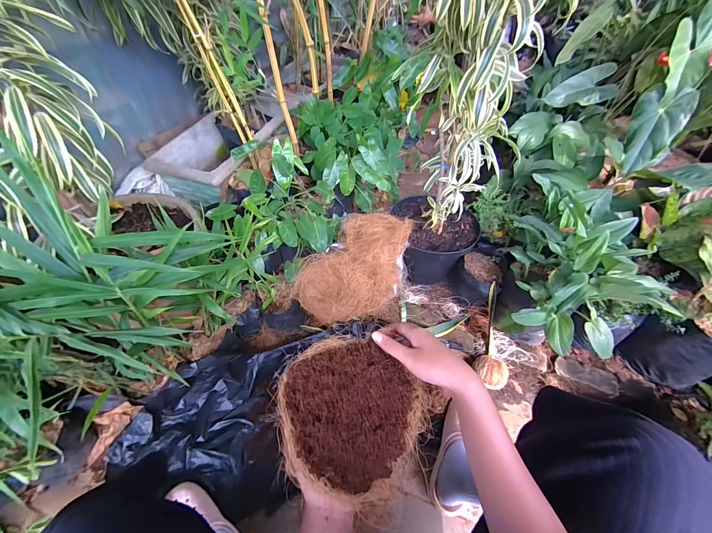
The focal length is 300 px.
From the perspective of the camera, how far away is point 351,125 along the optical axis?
0.988 metres

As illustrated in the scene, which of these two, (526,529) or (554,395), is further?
(554,395)

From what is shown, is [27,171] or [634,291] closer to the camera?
[27,171]

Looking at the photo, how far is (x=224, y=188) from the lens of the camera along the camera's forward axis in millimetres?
987

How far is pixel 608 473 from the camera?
0.330m

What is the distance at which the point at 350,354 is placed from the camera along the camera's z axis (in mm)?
411

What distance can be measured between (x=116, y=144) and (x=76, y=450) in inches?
37.64

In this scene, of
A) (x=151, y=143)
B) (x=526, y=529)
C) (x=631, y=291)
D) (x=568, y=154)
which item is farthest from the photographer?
(x=151, y=143)

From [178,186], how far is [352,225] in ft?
2.321

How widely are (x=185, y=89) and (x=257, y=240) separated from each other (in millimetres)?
882

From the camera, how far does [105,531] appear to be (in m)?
0.256

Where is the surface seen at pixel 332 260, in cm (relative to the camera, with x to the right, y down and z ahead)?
(-6.2, -1.6, 78.3)

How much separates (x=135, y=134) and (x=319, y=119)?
2.342 ft

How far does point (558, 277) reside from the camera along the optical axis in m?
0.730

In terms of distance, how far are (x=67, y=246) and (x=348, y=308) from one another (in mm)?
539

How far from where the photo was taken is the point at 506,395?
0.840 m

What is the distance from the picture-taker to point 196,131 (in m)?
1.187

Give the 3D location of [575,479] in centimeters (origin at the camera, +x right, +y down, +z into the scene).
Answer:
(25.7, 24.9, 35.0)

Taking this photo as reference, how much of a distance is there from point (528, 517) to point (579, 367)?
698 mm

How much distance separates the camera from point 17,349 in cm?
41.1

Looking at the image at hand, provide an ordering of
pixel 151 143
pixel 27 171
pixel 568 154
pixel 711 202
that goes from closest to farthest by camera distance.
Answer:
pixel 27 171 < pixel 711 202 < pixel 568 154 < pixel 151 143

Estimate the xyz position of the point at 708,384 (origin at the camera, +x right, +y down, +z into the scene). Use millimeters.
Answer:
(737, 248, 628)

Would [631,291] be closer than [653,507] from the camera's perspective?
No
